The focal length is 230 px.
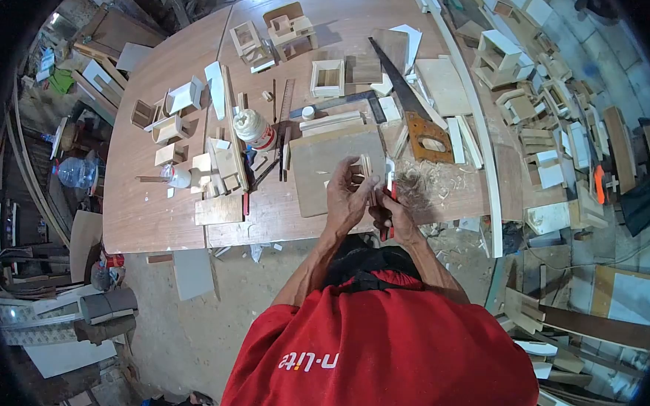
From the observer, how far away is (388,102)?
22.94 inches

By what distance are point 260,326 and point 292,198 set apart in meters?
0.340

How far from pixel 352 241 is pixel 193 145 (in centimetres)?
69.0

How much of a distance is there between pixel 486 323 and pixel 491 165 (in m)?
0.426

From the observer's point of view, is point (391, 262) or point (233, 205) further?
point (233, 205)

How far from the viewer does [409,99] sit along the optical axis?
0.560 metres

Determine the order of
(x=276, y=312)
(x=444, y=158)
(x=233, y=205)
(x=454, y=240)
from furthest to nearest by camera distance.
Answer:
(x=454, y=240)
(x=233, y=205)
(x=444, y=158)
(x=276, y=312)

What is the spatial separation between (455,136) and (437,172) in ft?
0.397

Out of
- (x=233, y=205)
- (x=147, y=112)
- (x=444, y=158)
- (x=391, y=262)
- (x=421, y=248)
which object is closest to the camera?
(x=421, y=248)

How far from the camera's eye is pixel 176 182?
0.621 meters

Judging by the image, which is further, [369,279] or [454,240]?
[454,240]

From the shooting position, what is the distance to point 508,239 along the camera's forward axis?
45.47 inches

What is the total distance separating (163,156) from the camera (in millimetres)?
624

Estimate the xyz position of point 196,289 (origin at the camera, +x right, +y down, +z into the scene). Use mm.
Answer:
(-773, 506, 1132)

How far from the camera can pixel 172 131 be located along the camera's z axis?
25.29 inches

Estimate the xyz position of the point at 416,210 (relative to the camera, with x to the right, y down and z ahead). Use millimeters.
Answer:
(233, 18, 550)

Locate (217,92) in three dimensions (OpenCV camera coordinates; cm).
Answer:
(-38.9, -40.3, 69.0)

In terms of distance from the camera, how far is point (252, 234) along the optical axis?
23.76 inches

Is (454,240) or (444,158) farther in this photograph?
(454,240)

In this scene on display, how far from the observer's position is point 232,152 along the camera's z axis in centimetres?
62.5

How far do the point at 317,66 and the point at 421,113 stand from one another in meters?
0.332

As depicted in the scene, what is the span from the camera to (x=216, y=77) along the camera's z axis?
0.697 m

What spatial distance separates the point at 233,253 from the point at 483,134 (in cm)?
149.9
